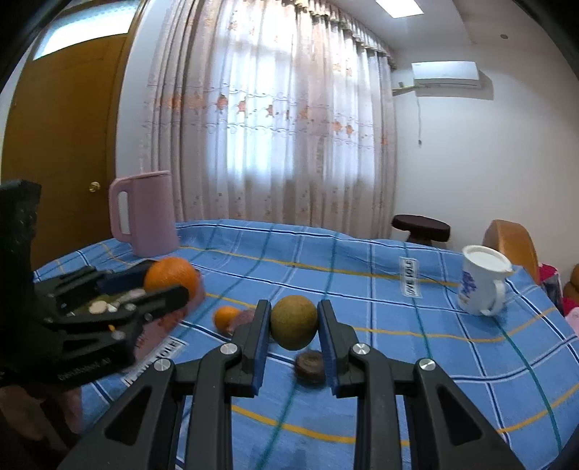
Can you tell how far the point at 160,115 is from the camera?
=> ~32.6 in
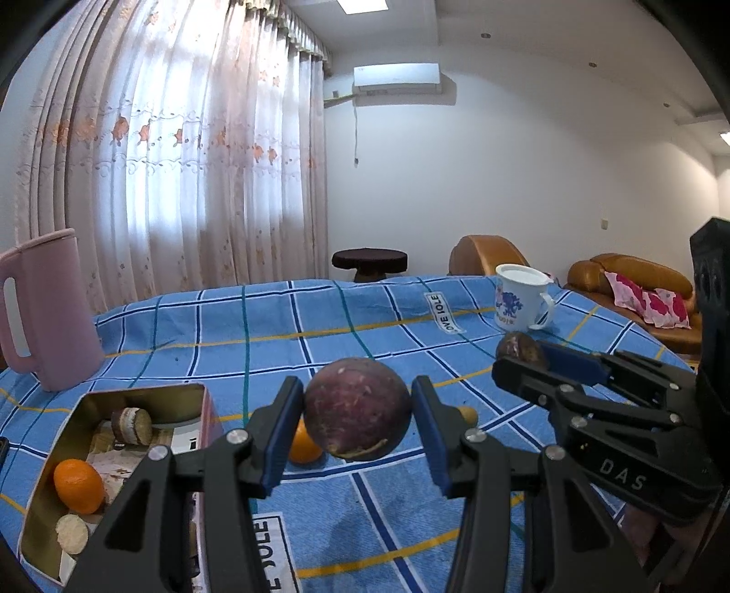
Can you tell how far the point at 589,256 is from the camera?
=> ~80.6 in
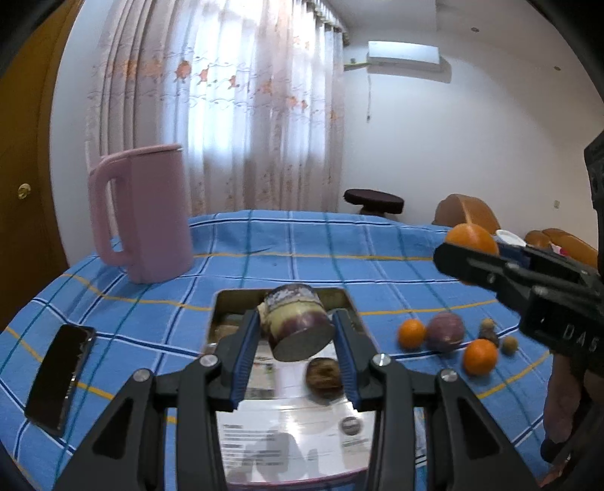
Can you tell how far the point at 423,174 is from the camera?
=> ~83.8 in
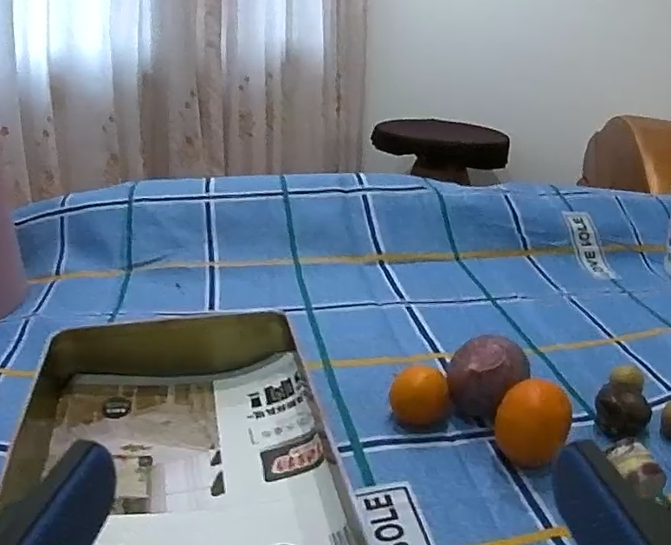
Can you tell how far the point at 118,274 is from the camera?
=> ~18.1 in
